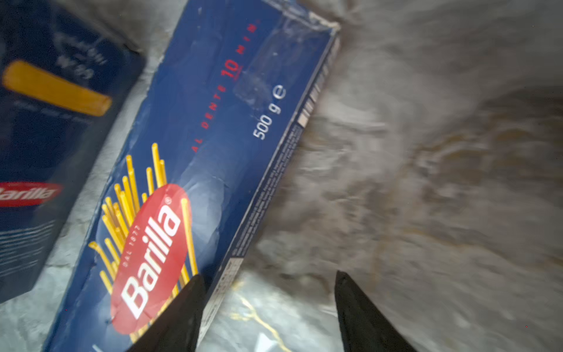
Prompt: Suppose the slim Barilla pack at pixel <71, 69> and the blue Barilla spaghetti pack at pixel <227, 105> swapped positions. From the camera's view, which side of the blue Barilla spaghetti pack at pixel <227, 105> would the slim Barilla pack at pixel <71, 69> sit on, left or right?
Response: right

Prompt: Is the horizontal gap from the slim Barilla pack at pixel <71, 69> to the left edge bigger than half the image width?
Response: no

